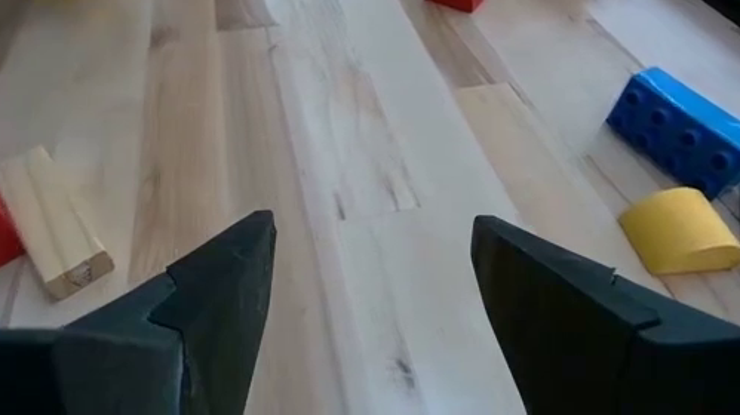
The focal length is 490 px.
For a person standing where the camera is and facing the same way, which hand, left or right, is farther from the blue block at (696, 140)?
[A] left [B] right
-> A
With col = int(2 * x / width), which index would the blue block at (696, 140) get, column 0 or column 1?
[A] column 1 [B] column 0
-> A
